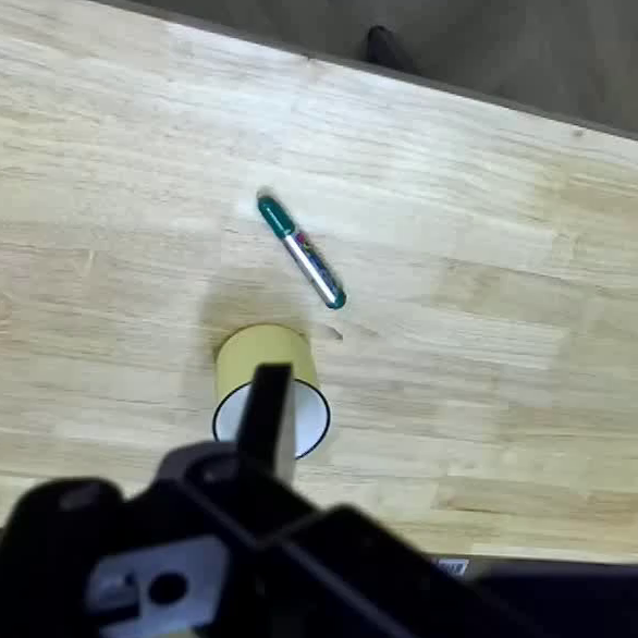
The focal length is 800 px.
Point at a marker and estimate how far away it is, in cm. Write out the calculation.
Pixel: (299, 246)
Edge pixels: (260, 193), (342, 306)
Span in pixels = sqrt((342 - 260)^2 + (306 - 193)^2) = 140 px
Physical span ≈ 12.1 cm
Distance from the camera = focal length * physical span / span in pixels = 800 * 12.1 / 140 = 69.1 cm
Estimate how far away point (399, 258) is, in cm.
68.9
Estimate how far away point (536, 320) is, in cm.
75.5
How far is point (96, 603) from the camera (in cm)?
9.9
